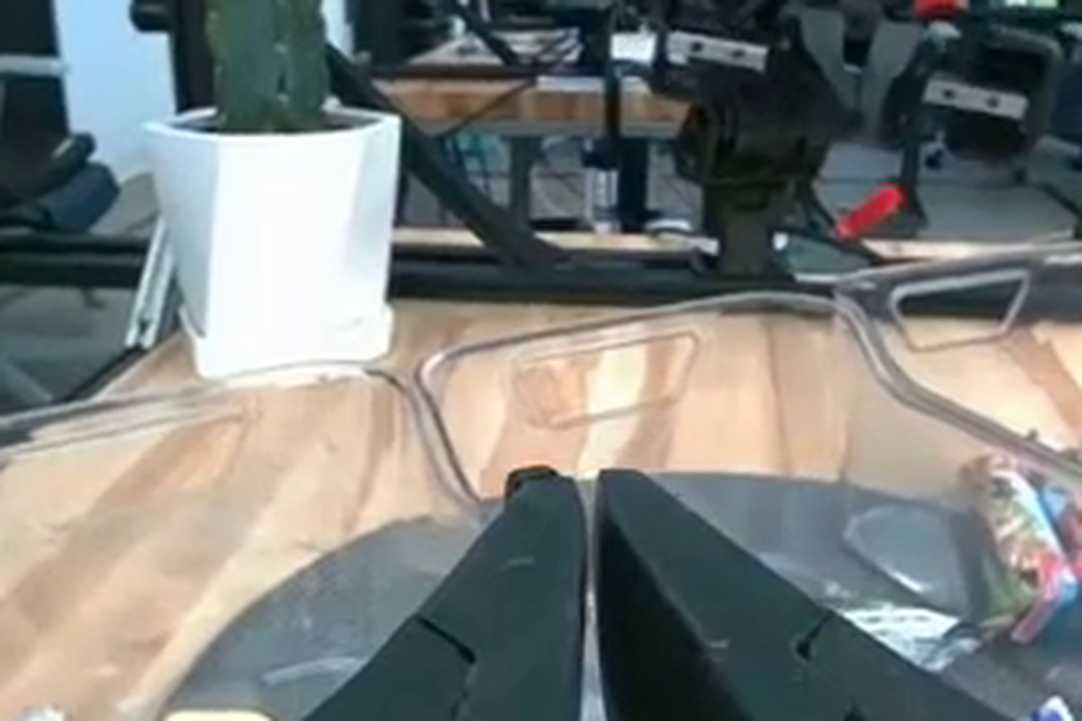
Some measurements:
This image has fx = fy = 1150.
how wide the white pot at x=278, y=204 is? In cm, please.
Approximately 12.5 centimeters.
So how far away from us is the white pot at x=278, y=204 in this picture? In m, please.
Approximately 0.613 meters.
